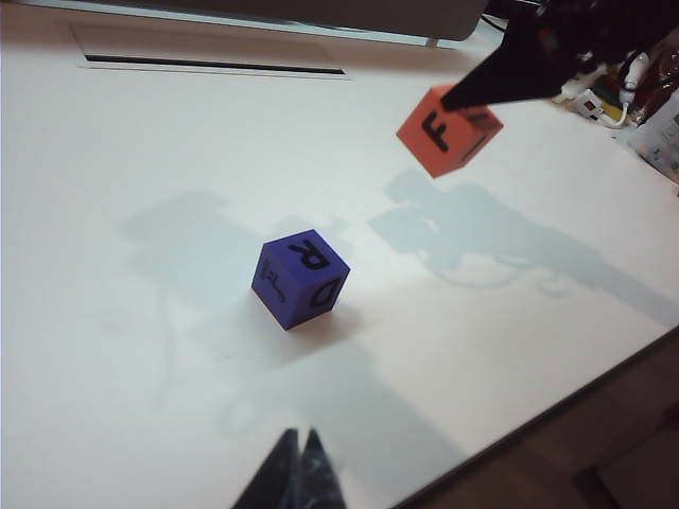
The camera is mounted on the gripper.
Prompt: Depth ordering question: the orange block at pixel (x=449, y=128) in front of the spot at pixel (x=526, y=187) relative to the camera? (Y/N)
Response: Y

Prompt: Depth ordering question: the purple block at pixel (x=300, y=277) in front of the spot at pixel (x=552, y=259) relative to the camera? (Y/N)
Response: Y

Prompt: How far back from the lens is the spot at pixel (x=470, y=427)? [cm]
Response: 37.1 centimeters

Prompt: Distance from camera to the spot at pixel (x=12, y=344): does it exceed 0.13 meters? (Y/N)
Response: Y

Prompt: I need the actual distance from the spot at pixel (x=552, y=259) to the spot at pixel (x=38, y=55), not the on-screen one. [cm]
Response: 63.4 centimeters

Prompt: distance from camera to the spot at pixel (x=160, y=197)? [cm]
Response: 43.9 centimeters

